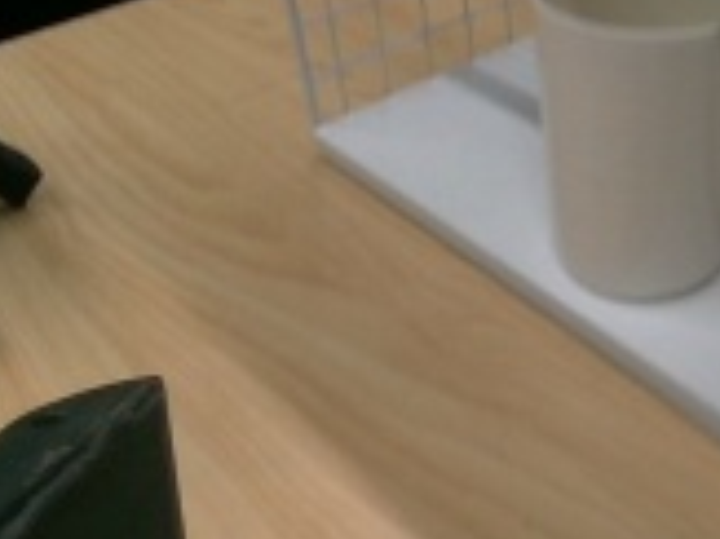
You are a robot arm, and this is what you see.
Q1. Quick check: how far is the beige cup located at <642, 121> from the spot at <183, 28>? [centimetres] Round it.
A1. ~37 cm.

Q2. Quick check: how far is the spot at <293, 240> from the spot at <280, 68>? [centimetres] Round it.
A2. ~16 cm.

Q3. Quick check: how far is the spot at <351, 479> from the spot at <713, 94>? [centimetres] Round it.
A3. ~16 cm.

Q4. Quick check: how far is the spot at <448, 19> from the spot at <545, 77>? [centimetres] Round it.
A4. ~27 cm.

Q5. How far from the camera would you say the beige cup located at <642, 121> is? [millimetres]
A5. ~275 mm.

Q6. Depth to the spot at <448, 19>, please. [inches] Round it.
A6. ~22 in.

